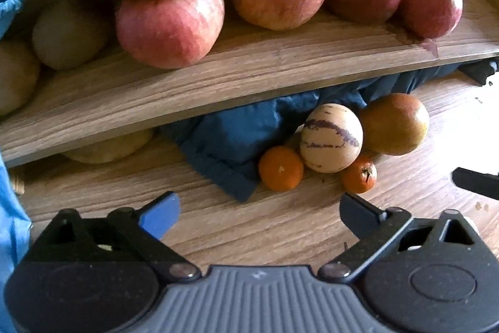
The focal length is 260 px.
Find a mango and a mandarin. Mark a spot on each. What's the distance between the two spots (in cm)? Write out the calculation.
Mango: pixel (395, 124), depth ≈ 18.0 cm
Mandarin: pixel (281, 168), depth ≈ 17.7 cm
Offset across the image ≈ 9.4 cm
Depth offset = 18.0 - 17.7 = 0.3 cm
Distance = √(offset across the image² + depth offset²) = √(9.4² + 0.3²) = 9.4 cm
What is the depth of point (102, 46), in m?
0.144
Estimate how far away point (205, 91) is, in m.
0.150
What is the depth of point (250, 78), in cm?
15.6
